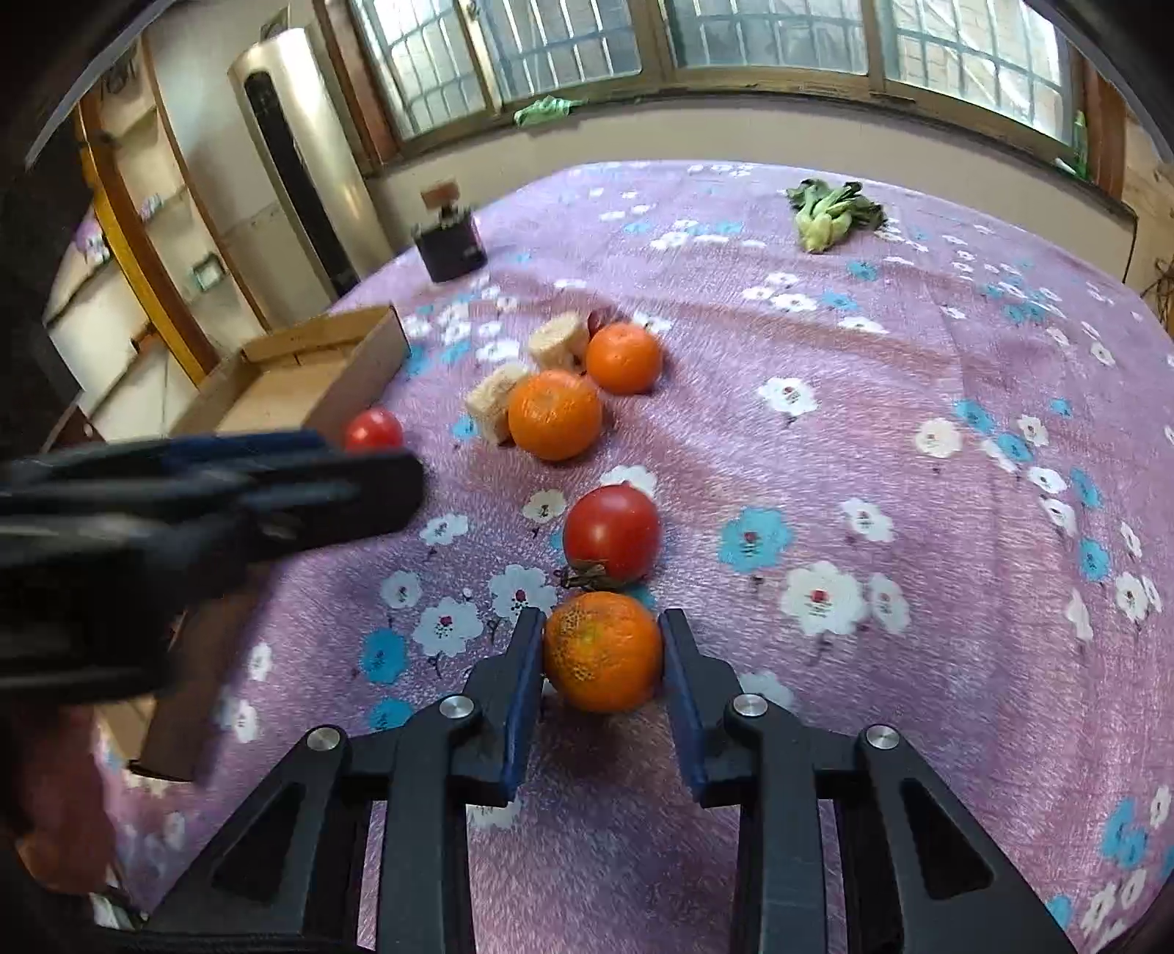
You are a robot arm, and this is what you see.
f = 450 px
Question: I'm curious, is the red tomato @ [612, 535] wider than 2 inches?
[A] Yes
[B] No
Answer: [B] No

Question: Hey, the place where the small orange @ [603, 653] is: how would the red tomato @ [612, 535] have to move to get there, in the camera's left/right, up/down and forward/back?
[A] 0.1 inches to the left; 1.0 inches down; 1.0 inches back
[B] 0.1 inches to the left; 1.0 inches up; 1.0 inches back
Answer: [A] 0.1 inches to the left; 1.0 inches down; 1.0 inches back

